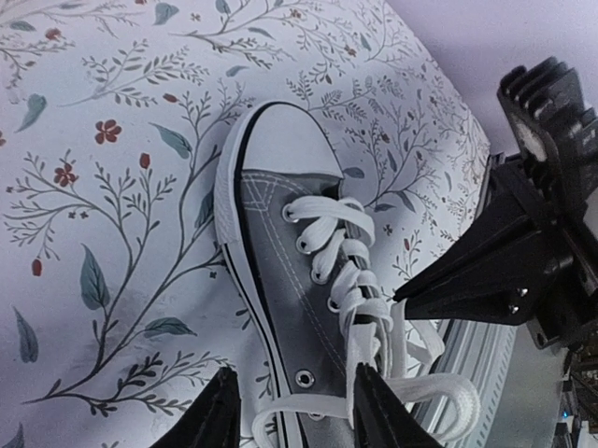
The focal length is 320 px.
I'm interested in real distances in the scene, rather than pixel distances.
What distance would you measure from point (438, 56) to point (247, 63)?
1.491 ft

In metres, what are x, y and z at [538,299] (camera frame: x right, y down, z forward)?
(0.121, 0.040, 0.124)

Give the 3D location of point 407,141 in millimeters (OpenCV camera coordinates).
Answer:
(121, -85, 324)

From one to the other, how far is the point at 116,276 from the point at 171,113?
4.10 inches

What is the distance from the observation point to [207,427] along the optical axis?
6.3 cm

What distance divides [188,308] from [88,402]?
0.237ft

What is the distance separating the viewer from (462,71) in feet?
1.657

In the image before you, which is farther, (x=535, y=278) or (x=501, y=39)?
(x=501, y=39)

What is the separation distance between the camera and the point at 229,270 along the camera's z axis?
0.566ft

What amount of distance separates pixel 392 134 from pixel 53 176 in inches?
11.64

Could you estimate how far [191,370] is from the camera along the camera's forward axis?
14.4 centimetres

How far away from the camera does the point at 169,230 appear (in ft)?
0.528

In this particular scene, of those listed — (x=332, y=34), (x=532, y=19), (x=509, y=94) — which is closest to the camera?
(x=509, y=94)

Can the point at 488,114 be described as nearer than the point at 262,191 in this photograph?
No

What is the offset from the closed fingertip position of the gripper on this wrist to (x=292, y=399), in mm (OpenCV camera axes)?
(-2, 29, 34)

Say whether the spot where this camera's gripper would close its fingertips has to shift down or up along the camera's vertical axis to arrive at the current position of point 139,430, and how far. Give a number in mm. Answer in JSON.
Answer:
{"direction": "down", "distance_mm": 50}

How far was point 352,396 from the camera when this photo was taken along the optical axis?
0.341 ft

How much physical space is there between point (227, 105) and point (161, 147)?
0.060 meters

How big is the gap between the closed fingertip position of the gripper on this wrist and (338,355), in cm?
4.6

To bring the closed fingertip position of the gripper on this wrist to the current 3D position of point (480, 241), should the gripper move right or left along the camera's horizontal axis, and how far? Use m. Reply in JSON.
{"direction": "right", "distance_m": 0.087}

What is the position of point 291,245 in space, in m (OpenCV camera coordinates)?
(-0.002, 0.012, 0.148)

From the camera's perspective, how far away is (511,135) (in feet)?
1.752

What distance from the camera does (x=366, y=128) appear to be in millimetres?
288

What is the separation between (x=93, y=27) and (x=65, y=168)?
0.368ft

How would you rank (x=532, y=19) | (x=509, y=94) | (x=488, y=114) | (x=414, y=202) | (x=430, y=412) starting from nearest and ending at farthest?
1. (x=509, y=94)
2. (x=430, y=412)
3. (x=414, y=202)
4. (x=532, y=19)
5. (x=488, y=114)

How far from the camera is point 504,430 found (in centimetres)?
28.5

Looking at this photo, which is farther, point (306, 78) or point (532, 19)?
point (532, 19)
